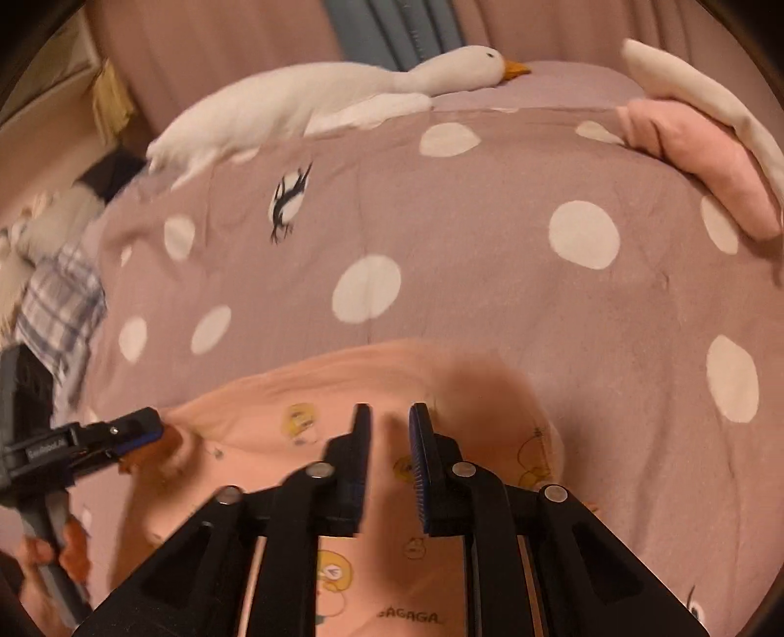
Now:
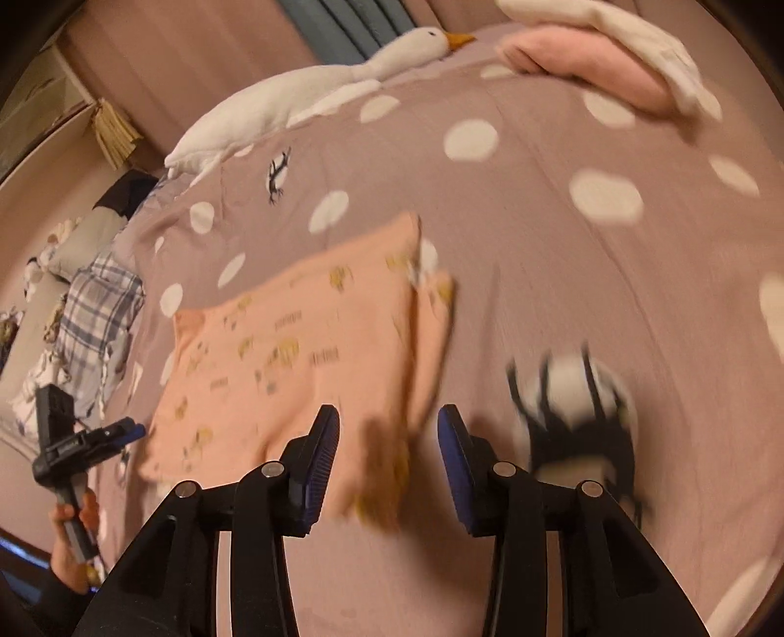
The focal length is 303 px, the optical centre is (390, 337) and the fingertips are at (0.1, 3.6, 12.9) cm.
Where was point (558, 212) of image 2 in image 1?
[687, 378]
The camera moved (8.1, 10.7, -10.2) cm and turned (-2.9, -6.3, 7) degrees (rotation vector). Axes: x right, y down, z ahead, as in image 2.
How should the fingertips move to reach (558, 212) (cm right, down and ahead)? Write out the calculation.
In image 1: (687, 378)
Lens distortion: too large to triangulate
Depth ≈ 19.7 cm
Right of the camera ≈ 13.2 cm
Down from the camera ≈ -9.8 cm
From the fingertips = (right, down, depth) - fingertips = (13.2, -9.8, 19.7) - (0.1, 3.6, 12.9) = (13.1, -13.4, 6.8) cm
If I closed now, would that point be between the fingertips? no
